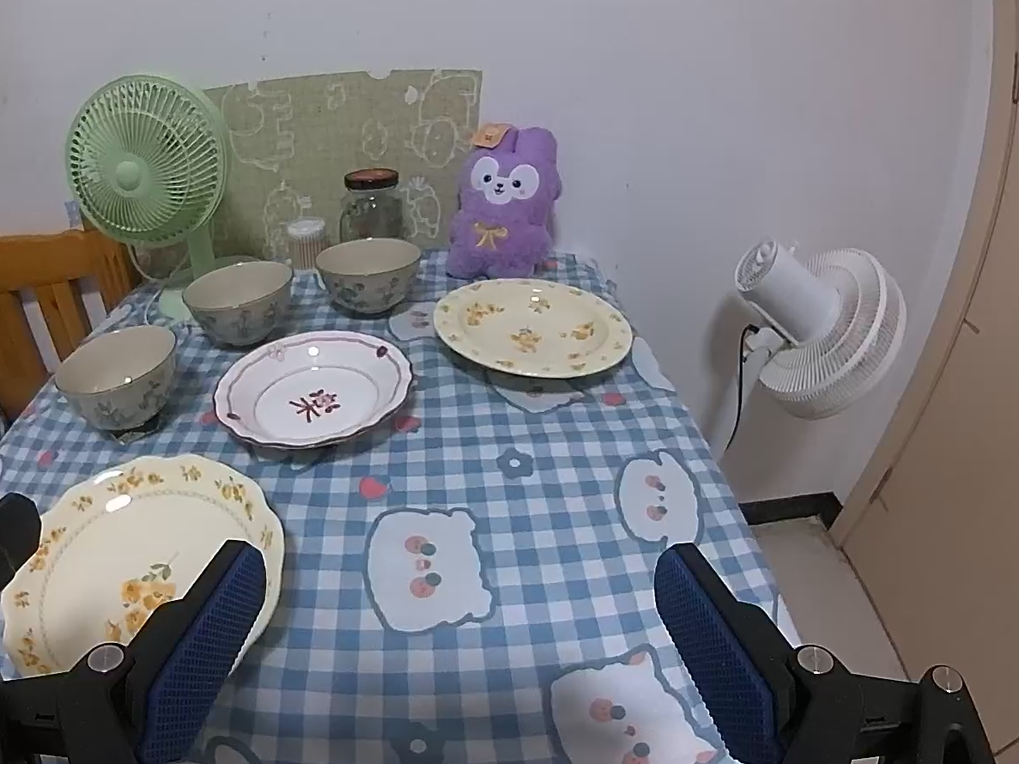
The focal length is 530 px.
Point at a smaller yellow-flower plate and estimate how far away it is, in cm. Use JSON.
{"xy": [522, 327], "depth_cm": 57.9}
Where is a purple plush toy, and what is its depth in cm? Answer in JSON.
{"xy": [507, 187], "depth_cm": 63.1}
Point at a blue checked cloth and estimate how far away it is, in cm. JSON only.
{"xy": [531, 730], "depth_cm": 24.3}
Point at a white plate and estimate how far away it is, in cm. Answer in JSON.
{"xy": [307, 389], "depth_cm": 48.1}
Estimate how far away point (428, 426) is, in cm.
45.1
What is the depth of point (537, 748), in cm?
23.5
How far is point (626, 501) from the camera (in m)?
0.38
